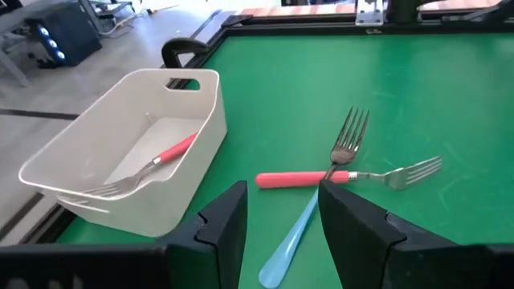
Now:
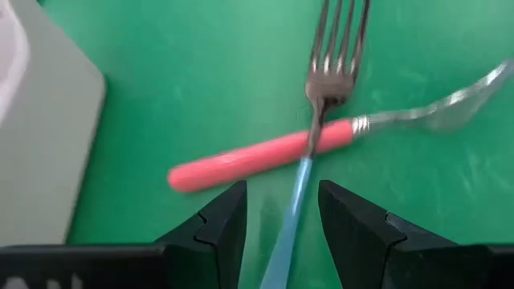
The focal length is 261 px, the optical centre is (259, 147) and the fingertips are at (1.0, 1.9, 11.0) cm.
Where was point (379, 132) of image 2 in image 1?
[361, 181]
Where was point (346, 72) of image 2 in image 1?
[352, 150]
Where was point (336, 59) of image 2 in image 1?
[349, 142]
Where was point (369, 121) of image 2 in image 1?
[357, 173]
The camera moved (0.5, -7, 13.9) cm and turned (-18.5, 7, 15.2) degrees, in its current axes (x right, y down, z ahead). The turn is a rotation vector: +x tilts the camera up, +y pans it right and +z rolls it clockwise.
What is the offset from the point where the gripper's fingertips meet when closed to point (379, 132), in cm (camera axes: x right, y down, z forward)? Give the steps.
In image 1: (361, 181)
Lens distortion: small
Corrected for the turn = (361, 181) rotated by (18.5, -7, -15.2) degrees = (322, 73)
Parallax in y = 73 − 132 = -59 px
Pixels from centre = 73 − 147 = -74 px
Depth = (focal length × move down − pixels from centre × move ahead) ÷ parallax = (261 × (-7) − (-74) × 13.9) ÷ (-59) = (-1827 − (-1028.6)) ÷ (-59) = -798.4 ÷ (-59) = 13.5 cm
Right of the camera = (x − centre x) × depth ÷ focal length = (379 − 259) × 13.5 ÷ 261 = 6.2 cm
Down from the camera = (y − centre y) × depth ÷ focal length = (132 − 147) × 13.5 ÷ 261 = -0.8 cm
From the fingertips = (right, down, depth) − fingertips = (6.2, -0.8, 13.5) − (1.0, 1.9, 11.0) = (5.2, -2.7, 2.5) cm
Between the fingers? no
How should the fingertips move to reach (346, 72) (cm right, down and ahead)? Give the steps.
In image 1: (352, 150)
Lens distortion: small
Corrected for the turn = (352, 150) rotated by (18.5, -7, -15.2) degrees = (308, 44)
Parallax in x = 308 − 346 = -38 px
Pixels from centre = 308 − 259 = 49 px
Depth = (focal length × move right − pixels from centre × move ahead) ÷ parallax = (261 × 0.5 − 49 × 13.9) ÷ (-38) = (130.5 − 681.1) ÷ (-38) = -550.6 ÷ (-38) = 14.5 cm
Right of the camera = (x − centre x) × depth ÷ focal length = (346 − 259) × 14.5 ÷ 261 = 4.8 cm
Down from the camera = (y − centre y) × depth ÷ focal length = (72 − 147) × 14.5 ÷ 261 = -4.2 cm
From the fingertips = (right, down, depth) − fingertips = (4.8, -4.2, 14.5) − (1.0, 1.9, 11.0) = (3.8, -6.1, 3.5) cm
Between the fingers? no
